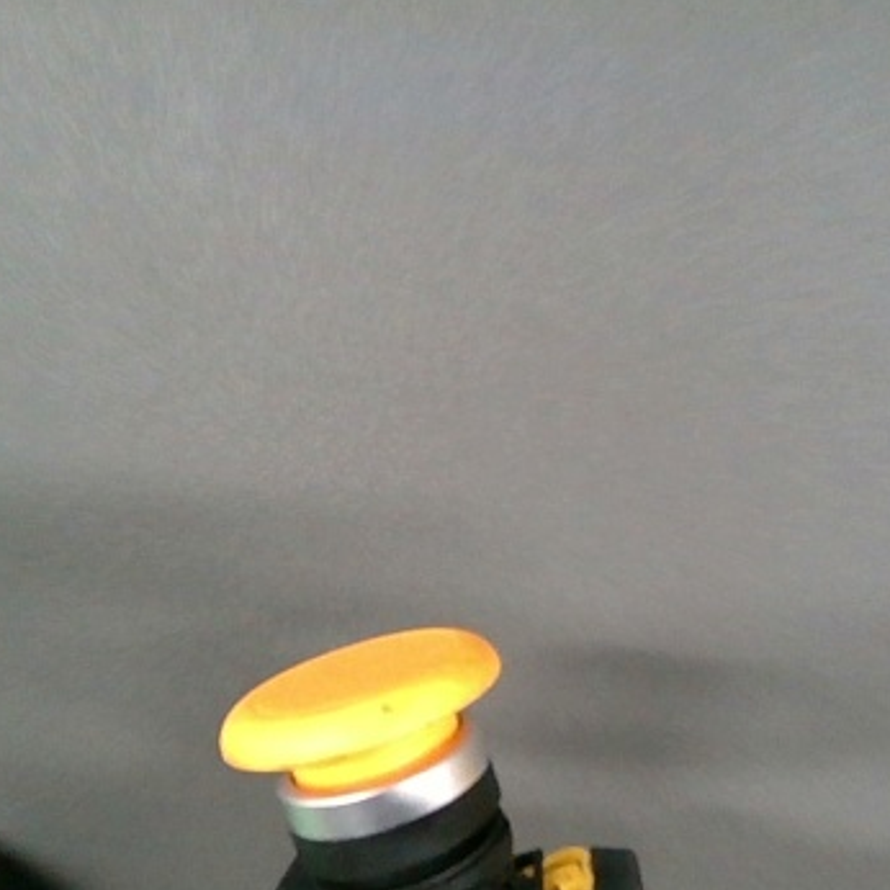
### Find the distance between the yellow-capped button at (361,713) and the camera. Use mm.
134 millimetres.

